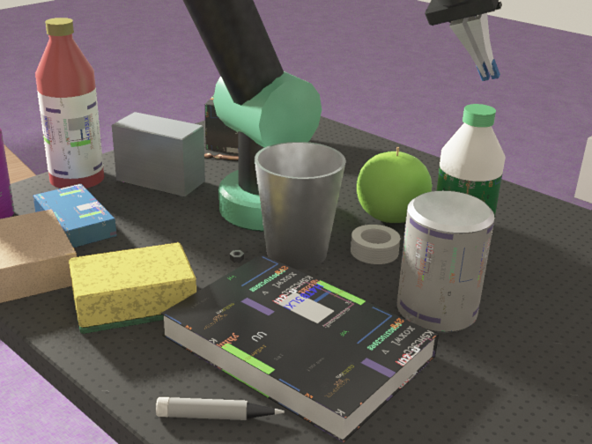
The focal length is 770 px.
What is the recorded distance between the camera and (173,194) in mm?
923

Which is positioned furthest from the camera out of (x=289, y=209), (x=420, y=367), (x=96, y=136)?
(x=96, y=136)

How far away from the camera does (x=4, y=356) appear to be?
6.521ft

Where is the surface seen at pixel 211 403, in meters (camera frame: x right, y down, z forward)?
(-0.064, 0.138, 0.585)

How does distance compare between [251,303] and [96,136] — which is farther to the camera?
[96,136]

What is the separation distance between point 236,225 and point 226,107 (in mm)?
132

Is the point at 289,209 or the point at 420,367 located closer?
the point at 420,367

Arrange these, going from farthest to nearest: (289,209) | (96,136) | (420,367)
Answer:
(96,136) > (289,209) > (420,367)

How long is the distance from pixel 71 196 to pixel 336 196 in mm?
310

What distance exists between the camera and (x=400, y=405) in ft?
2.01

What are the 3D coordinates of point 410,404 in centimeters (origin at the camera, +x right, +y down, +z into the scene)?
(9.1, 14.5, 61.3)

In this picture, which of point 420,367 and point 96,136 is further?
point 96,136

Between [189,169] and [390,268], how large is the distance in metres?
0.28

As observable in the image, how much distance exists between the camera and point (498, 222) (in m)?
0.89

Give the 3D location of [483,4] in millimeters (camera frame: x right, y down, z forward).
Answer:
(228, -265, 949)

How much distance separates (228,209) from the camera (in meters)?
0.85

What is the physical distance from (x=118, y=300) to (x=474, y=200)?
32.6cm

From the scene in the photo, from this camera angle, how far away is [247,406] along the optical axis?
23.04 inches

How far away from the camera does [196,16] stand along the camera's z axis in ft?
2.39

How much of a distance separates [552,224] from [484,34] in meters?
0.27

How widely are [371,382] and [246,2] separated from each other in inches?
14.71

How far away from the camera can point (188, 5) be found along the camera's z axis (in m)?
0.73

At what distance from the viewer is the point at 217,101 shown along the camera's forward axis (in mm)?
836
